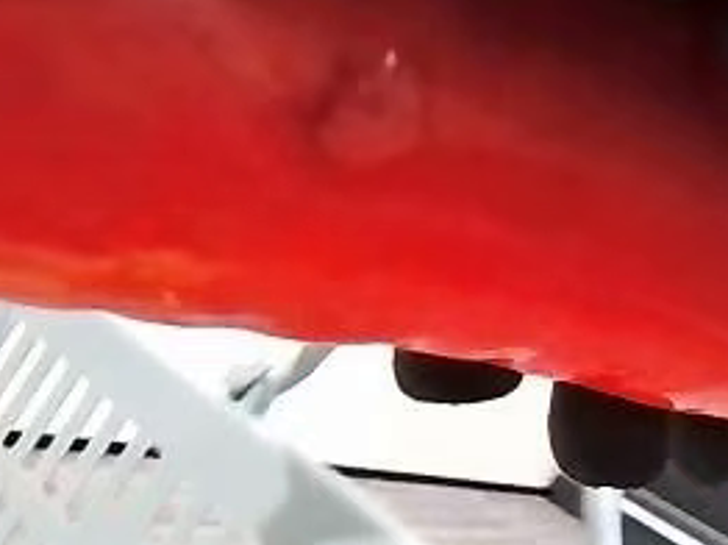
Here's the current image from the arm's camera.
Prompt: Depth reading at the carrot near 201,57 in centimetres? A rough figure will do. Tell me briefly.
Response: About 7 centimeters from the camera.

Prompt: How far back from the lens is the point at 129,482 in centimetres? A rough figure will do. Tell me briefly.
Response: Somewhere near 23 centimeters.

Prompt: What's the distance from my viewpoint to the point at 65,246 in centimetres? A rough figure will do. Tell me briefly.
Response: It's 8 centimeters away.

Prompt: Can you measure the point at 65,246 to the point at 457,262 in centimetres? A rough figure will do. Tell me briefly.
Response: Around 3 centimeters, point to point.

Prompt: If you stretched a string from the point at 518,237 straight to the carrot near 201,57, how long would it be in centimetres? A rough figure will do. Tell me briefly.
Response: Estimated: 3 centimeters.

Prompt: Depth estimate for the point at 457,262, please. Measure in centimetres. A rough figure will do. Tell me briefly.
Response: Roughly 8 centimeters.

